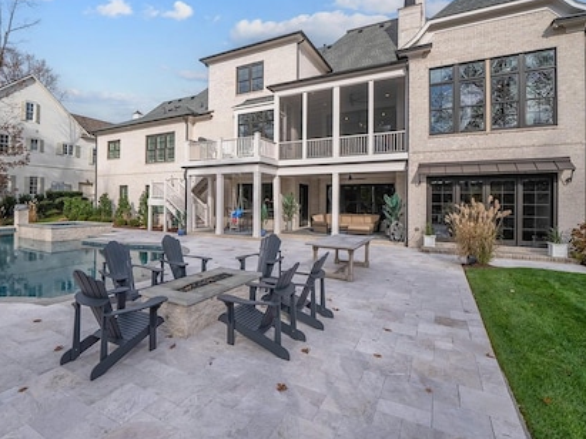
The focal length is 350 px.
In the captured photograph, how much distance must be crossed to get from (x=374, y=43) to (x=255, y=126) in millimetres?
7379

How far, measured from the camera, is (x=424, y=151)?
13.0 m

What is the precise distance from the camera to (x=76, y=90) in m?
32.1

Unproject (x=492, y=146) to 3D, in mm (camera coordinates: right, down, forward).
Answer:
(6409, -2459, 12300)

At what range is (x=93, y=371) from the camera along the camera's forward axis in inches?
123

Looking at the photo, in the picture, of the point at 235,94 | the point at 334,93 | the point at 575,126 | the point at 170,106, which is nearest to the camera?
the point at 575,126

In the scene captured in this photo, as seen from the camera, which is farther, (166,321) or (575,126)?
(575,126)

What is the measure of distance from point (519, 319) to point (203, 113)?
17.0 meters

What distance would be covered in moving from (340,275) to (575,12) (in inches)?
432

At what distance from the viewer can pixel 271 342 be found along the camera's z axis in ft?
12.7

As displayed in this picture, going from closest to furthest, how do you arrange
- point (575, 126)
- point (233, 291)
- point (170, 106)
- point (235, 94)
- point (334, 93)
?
point (233, 291) → point (575, 126) → point (334, 93) → point (235, 94) → point (170, 106)

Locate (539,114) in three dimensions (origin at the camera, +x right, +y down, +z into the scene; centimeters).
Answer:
(762, -335, 1196)

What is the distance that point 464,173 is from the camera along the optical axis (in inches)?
484

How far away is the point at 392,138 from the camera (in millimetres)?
15241

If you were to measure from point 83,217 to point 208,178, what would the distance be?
8611 millimetres

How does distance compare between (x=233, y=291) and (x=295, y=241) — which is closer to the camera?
(x=233, y=291)

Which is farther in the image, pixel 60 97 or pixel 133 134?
pixel 60 97

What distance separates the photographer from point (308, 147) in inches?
648

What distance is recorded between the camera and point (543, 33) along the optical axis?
1166 centimetres

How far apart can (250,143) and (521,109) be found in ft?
31.6

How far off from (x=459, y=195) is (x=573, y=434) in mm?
10771

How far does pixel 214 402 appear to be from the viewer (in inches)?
116

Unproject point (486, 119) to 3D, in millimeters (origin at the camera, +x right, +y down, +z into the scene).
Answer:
(6283, -3376, 12333)
